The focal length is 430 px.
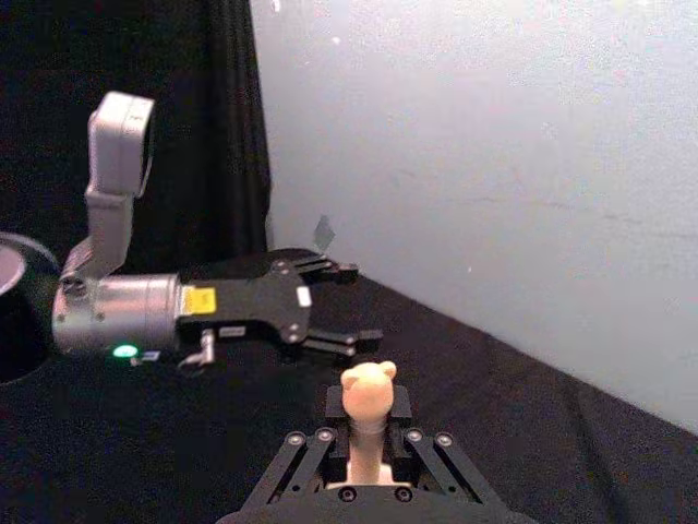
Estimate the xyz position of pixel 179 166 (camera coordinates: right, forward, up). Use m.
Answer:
(-0.340, 0.872, 0.195)

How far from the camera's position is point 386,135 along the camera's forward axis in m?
0.625

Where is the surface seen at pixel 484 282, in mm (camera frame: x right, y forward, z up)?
(174, 540, -25)

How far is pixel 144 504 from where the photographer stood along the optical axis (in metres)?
0.309

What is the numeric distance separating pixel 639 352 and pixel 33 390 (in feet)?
1.960

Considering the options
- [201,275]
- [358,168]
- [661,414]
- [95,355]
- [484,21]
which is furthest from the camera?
[201,275]

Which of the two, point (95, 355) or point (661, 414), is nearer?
point (95, 355)

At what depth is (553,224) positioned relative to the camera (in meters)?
0.452

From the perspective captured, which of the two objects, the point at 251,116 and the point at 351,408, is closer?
the point at 351,408

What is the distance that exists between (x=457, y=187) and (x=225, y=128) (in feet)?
1.782

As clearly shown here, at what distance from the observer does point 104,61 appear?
75.1cm

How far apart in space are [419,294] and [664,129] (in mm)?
362

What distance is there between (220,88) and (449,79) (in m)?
0.526

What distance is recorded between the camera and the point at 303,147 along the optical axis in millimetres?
803

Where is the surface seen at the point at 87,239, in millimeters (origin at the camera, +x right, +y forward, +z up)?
(-161, 265, 14)

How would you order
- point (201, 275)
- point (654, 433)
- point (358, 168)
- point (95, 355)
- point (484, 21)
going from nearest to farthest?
point (95, 355)
point (654, 433)
point (484, 21)
point (358, 168)
point (201, 275)

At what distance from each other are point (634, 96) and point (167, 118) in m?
0.772

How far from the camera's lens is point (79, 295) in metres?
0.272

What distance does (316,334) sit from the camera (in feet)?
1.029

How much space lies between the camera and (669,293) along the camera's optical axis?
0.380 metres

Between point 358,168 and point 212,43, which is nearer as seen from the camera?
point 358,168

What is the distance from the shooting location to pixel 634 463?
13.66 inches

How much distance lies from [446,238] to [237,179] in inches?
19.96
